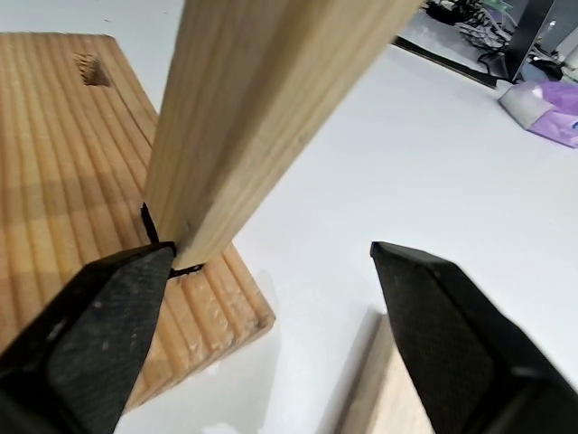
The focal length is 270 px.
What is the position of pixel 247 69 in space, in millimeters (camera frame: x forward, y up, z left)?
(51, 31, 7)

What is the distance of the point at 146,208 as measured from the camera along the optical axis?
0.12m

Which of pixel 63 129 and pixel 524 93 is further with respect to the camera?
pixel 524 93

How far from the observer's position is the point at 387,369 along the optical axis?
112 millimetres

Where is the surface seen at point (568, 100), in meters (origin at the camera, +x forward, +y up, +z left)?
(0.384, 0.190, -0.408)

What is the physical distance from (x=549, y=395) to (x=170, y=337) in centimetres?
10.2

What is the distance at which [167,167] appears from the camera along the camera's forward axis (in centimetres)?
9.2

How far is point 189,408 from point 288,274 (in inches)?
2.86

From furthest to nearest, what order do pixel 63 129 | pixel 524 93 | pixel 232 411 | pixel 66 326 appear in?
pixel 524 93 > pixel 63 129 > pixel 232 411 > pixel 66 326

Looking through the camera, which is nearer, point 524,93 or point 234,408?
point 234,408

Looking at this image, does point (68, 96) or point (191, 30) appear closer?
point (191, 30)

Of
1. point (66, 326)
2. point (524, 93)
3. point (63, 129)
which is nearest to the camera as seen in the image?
point (66, 326)

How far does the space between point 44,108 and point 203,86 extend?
0.14 m

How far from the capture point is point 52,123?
13.7cm

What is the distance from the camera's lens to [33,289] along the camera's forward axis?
93 mm

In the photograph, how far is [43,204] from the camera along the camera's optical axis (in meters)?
0.11

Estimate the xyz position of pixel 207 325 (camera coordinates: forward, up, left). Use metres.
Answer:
(0.105, -0.036, 0.030)

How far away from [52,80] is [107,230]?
0.370 feet

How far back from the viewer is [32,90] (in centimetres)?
14.5

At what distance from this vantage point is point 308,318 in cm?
13.4

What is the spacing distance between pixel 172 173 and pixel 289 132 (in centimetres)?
4.6

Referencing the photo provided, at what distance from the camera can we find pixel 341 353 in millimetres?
128

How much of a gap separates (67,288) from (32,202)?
76 mm
